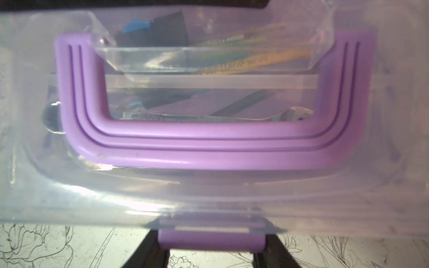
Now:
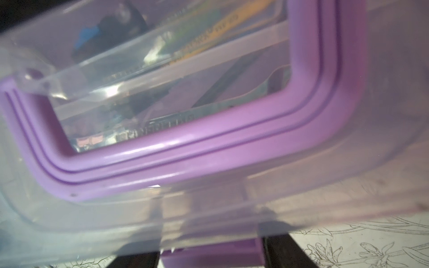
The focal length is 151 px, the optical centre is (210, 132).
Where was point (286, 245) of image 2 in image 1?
on the gripper
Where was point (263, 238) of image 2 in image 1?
on the gripper
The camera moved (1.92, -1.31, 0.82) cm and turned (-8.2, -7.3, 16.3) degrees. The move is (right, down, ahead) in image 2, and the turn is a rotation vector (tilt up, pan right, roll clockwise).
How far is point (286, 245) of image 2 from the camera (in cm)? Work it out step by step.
In image 1: it moves with the camera, so can't triangulate
Depth ≈ 6.4 cm
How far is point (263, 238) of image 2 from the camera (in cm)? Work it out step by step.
In image 1: it moves with the camera, so can't triangulate
Depth ≈ 7.1 cm
